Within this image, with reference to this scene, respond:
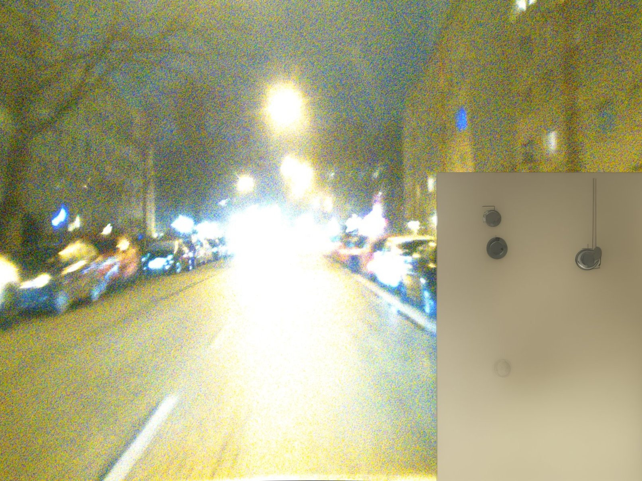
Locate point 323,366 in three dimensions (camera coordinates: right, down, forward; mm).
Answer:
(32, 1423, 7674)

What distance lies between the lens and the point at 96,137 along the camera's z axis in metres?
61.3

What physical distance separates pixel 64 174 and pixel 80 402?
1941 inches

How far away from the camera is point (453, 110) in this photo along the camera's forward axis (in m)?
44.0

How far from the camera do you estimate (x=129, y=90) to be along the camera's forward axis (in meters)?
27.2

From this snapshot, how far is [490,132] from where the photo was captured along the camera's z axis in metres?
38.4

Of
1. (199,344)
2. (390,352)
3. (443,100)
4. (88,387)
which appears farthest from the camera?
(443,100)

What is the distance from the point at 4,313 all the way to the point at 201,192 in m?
55.5

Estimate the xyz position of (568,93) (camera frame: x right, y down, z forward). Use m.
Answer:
(11.40, -6.45, 29.99)

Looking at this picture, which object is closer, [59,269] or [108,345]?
[108,345]

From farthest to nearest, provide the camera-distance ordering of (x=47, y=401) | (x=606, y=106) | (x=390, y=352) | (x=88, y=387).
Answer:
1. (x=606, y=106)
2. (x=390, y=352)
3. (x=88, y=387)
4. (x=47, y=401)

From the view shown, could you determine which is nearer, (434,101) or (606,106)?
(606,106)

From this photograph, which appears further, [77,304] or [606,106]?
[606,106]

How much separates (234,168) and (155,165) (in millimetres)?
22780

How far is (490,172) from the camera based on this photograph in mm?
38387

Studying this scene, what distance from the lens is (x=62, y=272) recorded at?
1345 cm

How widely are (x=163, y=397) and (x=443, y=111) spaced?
45.5m

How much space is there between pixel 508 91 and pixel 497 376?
34116 millimetres

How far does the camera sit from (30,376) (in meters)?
7.10

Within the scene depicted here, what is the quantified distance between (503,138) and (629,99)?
1480 cm

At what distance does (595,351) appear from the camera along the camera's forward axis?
16.5ft

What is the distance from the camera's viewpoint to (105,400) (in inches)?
246

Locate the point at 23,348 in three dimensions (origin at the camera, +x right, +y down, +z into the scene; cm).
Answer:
(-412, 143, 893)
